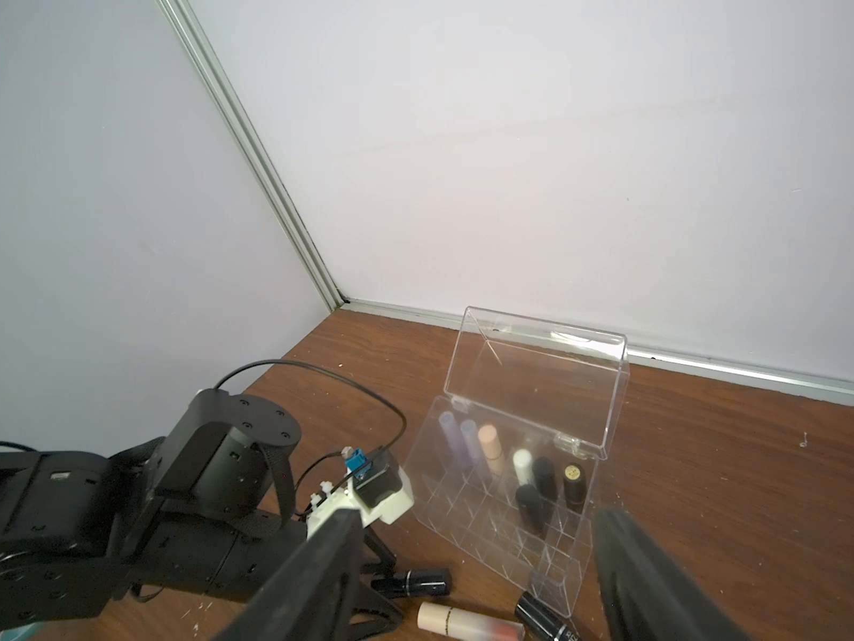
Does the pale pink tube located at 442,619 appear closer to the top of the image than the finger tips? no
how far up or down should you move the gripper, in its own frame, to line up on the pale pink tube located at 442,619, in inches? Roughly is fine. 11in down
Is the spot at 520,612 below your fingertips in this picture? yes
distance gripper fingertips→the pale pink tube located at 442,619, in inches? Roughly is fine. 12in
